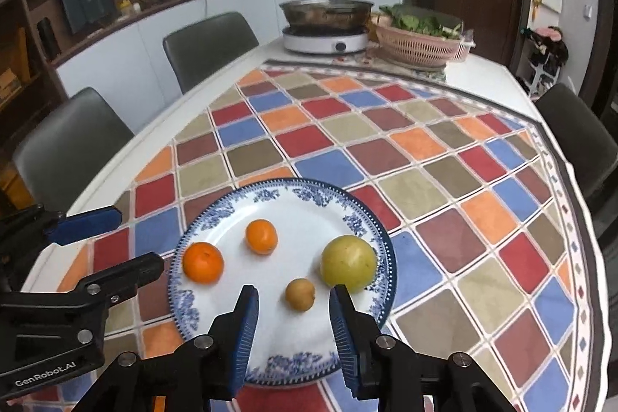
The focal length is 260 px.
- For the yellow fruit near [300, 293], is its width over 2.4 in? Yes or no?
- No
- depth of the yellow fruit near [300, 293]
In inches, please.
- The yellow fruit near [300, 293] sits about 8.2 in away.
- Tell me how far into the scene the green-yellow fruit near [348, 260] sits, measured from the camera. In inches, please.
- The green-yellow fruit near [348, 260] sits about 7.9 in away.
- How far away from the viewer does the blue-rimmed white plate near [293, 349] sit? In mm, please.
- Roughly 196 mm from the viewpoint.
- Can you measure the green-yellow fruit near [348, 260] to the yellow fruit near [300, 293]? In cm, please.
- My estimate is 4.6 cm.
